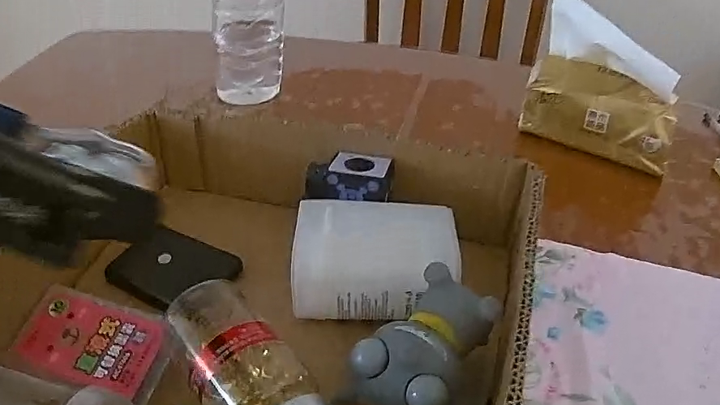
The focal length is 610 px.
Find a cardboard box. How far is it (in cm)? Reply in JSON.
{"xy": [229, 170], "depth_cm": 37.4}
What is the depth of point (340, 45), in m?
0.616
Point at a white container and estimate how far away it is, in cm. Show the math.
Position in the image: (359, 259)
Edge pixels: (291, 258), (460, 262)
Apparent span = √((460 - 291)² + (262 - 258)²) = 169 px
Actual span ≈ 8.1 cm
Distance = focal length × actual span / apparent span = 610 × 8.1 / 169 = 29.2 cm
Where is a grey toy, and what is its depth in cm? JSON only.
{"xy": [404, 372], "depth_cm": 23.7}
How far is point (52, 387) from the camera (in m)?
0.214
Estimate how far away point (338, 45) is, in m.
0.616
